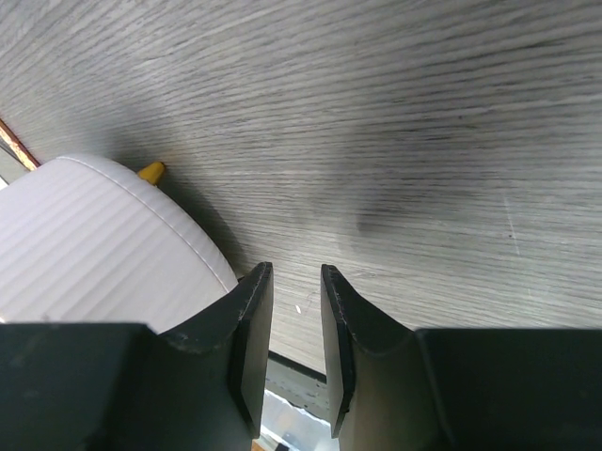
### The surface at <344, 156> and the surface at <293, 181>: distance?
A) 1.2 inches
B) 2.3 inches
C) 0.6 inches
A)

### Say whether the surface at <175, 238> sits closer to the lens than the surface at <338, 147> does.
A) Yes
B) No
B)

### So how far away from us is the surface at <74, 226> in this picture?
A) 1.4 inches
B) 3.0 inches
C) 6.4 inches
C)

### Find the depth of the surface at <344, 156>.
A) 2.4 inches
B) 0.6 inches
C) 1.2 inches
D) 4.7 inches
D)

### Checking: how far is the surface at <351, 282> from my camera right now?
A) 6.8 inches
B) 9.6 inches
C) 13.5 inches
A)

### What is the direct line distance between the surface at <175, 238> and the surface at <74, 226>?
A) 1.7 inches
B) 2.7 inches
A)

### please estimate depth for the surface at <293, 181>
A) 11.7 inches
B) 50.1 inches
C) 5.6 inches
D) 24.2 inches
C)

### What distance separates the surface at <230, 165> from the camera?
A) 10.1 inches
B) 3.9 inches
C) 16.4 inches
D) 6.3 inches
D)

